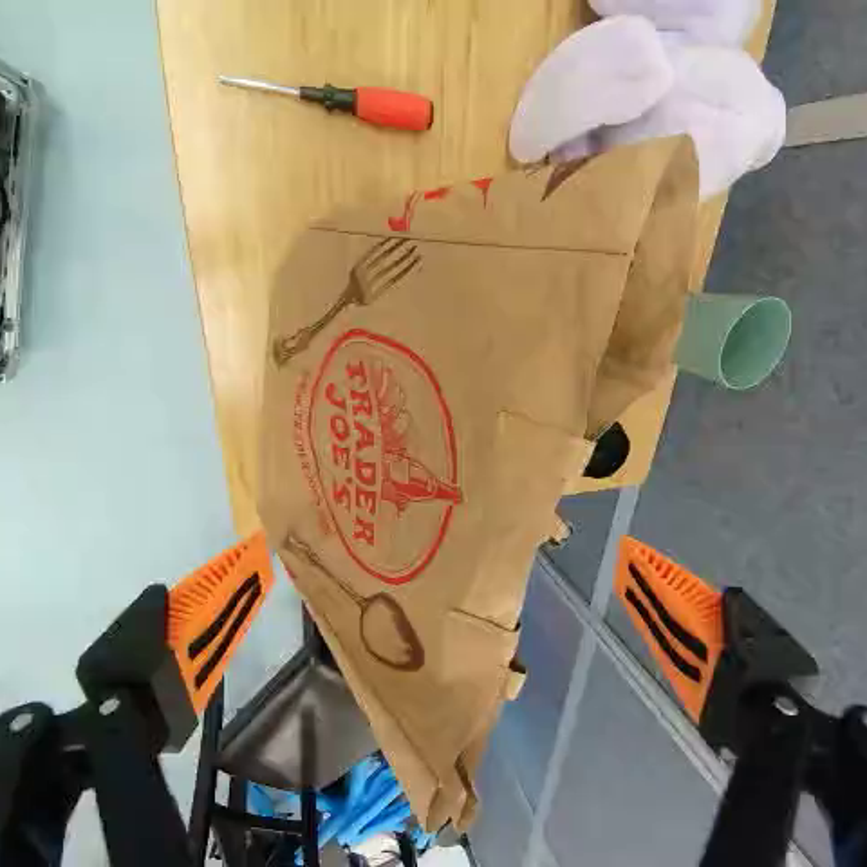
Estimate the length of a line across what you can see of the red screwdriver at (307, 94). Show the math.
True size ≈ 17.2 cm
Opposite edges: (218, 79), (432, 115)
Size in the image = √((432 − 218)² + (115 − 79)²) = 217 px
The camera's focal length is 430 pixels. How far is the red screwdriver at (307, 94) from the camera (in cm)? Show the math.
Depth = focal length × true size ÷ size in the image = 430 × 17.2 ÷ 217 = 34.1 cm
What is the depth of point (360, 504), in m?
0.325
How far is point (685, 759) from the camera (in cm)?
74.0
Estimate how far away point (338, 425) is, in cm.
33.4
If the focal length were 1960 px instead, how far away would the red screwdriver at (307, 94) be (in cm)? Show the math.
Depth = focal length × true size ÷ size in the image = 1960 × 17.2 ÷ 217 = 155.4 cm
